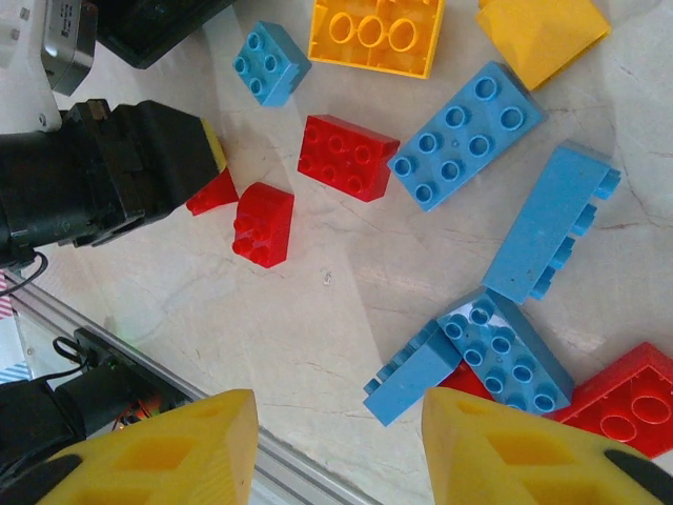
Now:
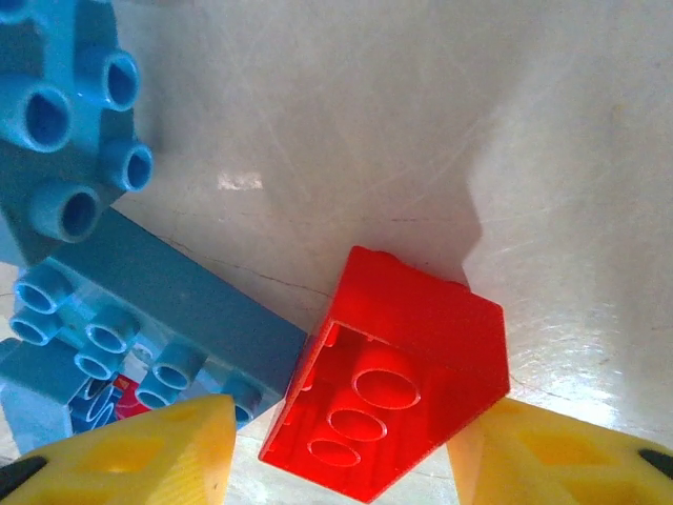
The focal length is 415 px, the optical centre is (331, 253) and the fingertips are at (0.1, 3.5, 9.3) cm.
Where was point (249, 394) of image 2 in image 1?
[552, 392]
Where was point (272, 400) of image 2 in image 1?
[564, 401]
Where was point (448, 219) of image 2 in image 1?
out of view
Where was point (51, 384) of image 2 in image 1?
[448, 358]
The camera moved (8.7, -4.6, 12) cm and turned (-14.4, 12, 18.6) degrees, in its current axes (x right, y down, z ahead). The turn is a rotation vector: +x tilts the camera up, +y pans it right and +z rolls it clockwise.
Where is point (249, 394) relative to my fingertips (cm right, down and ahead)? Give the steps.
In image 1: (552, 392)
Lens distortion: small
Without the rotation = (552, 392) rotated by (14.4, -12, -18.6) degrees = (459, 223)
Parallax in x = 459 - 249 = 210 px
Pixels from centre = 459 - 331 = 128 px
Depth = (focal length × move right - pixels from centre × move ahead) / parallax = (415 × 8.7 - 128 × 12) / 210 = (3610.5 - 1536) / 210 = 2074.5 / 210 = 9.9 cm
Right of the camera = (x - centre x) × depth / focal length = (249 - 331) × 9.9 / 415 = -2.0 cm
Down from the camera = (y - centre y) × depth / focal length = (394 - 253) × 9.9 / 415 = 3.4 cm
Offset = (right, down, depth) - fingertips = (-2.0, 3.4, 9.9) - (0.1, 3.5, 9.3) = (-2.1, -0.1, 0.6) cm
Between the fingers? maybe
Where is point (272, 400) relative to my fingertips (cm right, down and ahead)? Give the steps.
In image 1: (564, 401)
Lens distortion: small
Without the rotation = (564, 401) rotated by (14.4, -12, -18.6) degrees = (470, 227)
Parallax in x = 470 - 272 = 198 px
Pixels from centre = 470 - 331 = 139 px
Depth = (focal length × move right - pixels from centre × move ahead) / parallax = (415 × 8.7 - 139 × 12) / 198 = (3610.5 - 1668) / 198 = 1942.5 / 198 = 9.8 cm
Right of the camera = (x - centre x) × depth / focal length = (272 - 331) × 9.8 / 415 = -1.4 cm
Down from the camera = (y - centre y) × depth / focal length = (400 - 253) × 9.8 / 415 = 3.5 cm
Offset = (right, down, depth) - fingertips = (-1.4, 3.5, 9.8) - (0.1, 3.5, 9.3) = (-1.5, 0.0, 0.5) cm
Between the fingers? yes
